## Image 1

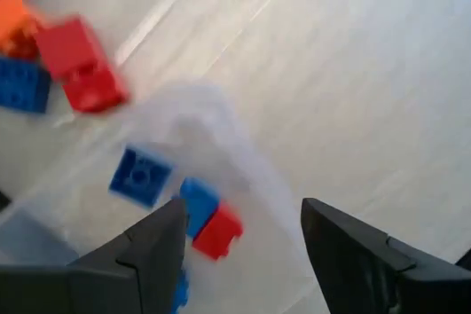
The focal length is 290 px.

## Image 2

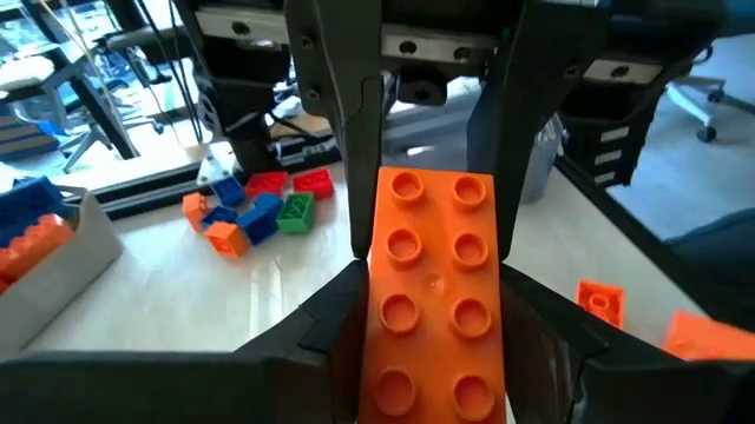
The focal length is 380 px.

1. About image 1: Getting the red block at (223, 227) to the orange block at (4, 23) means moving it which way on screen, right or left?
left
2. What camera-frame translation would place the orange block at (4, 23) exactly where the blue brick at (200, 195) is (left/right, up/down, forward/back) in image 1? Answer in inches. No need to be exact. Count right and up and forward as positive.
(4, -4, 1)
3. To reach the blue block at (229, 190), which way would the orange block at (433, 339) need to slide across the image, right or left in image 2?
left
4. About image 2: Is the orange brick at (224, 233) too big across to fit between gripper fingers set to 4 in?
No.
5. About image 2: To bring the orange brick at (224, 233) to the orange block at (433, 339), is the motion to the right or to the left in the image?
right
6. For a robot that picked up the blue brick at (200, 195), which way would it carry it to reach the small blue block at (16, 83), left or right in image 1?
left
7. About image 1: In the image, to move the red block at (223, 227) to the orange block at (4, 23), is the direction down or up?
up
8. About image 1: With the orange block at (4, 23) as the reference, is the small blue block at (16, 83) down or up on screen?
down
